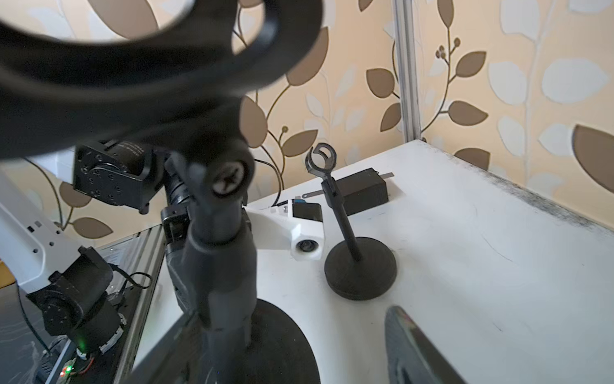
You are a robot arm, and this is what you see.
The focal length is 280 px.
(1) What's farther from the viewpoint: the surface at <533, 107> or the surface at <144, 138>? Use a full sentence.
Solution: Of the surface at <533, 107> and the surface at <144, 138>, the more distant from the viewpoint is the surface at <533, 107>.
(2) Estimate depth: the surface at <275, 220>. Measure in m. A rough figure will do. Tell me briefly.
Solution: The scene depth at the surface at <275, 220> is 0.28 m.
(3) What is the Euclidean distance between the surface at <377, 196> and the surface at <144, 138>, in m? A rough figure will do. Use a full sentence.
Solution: The actual distance between the surface at <377, 196> and the surface at <144, 138> is close to 0.55 m.
